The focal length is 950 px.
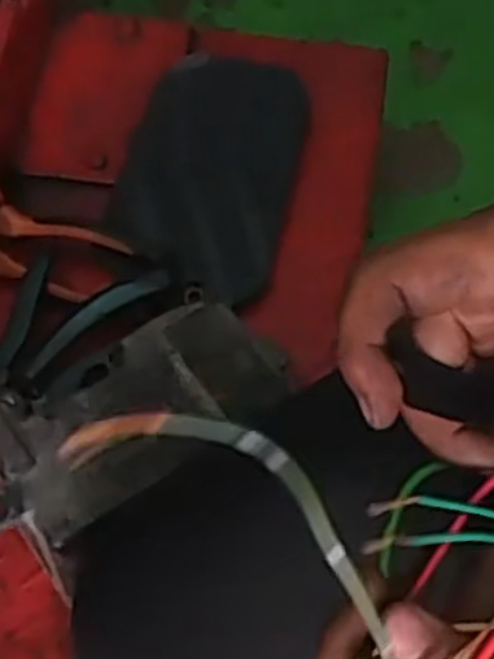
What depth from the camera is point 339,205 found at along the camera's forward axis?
669 mm

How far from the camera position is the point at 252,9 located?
3.179 feet

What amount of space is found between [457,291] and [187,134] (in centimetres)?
44.4

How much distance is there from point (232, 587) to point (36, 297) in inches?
11.53

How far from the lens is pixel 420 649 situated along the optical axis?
25.6 centimetres

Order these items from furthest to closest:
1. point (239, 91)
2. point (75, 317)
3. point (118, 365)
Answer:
point (239, 91) → point (75, 317) → point (118, 365)

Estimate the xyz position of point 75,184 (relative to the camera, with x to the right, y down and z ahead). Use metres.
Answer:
(-0.125, -0.105, 0.722)

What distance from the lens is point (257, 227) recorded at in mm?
671

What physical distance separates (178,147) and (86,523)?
295 millimetres

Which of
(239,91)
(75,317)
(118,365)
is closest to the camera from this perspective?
(118,365)

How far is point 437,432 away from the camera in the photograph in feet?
0.966

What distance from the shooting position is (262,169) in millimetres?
689

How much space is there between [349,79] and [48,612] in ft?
1.426

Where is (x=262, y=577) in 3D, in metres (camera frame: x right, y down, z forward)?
(0.007, 0.117, 0.442)

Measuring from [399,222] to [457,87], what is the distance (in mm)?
172

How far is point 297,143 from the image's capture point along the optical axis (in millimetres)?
704

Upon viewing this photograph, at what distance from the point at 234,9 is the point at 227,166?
35.2 centimetres

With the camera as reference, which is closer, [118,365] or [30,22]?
[118,365]

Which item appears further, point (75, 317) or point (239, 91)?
point (239, 91)

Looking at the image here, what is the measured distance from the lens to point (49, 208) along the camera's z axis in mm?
702

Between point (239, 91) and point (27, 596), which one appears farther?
point (239, 91)

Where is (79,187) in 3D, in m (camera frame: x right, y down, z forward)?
(-0.122, -0.103, 0.721)

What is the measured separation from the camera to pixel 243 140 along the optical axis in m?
0.695
